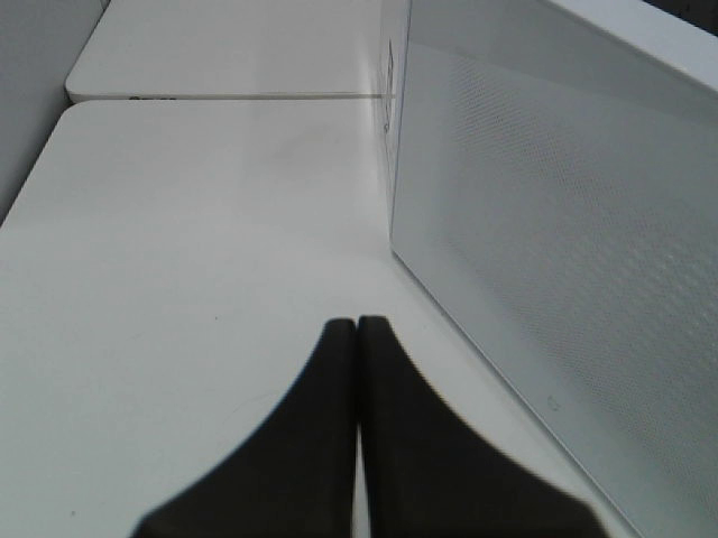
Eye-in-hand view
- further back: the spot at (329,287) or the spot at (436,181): the spot at (329,287)
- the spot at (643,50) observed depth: 20.0 centimeters
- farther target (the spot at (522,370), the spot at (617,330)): the spot at (522,370)
